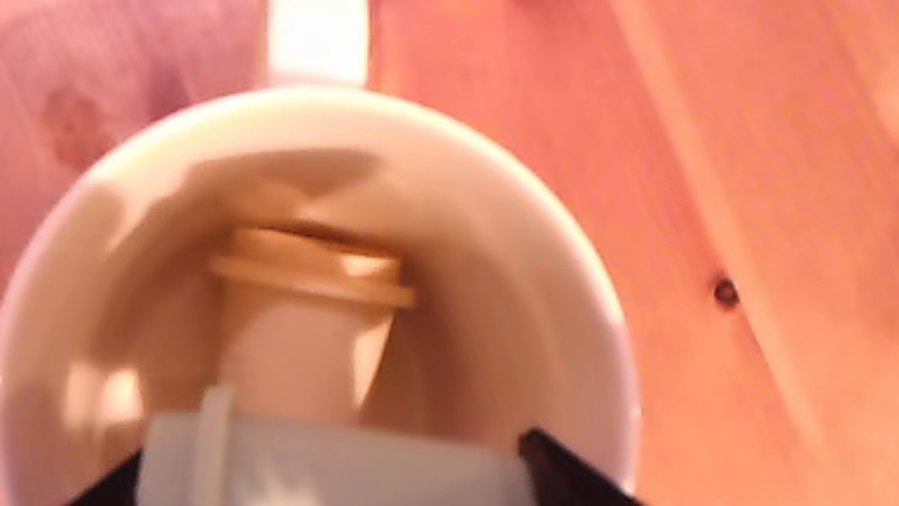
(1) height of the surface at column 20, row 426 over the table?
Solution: It's 7.5cm up.
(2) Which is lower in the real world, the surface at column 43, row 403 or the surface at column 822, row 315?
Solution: The surface at column 822, row 315 is lower.
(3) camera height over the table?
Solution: The camera is at 21.2cm.
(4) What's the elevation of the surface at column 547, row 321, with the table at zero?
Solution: It's 6.7cm up.
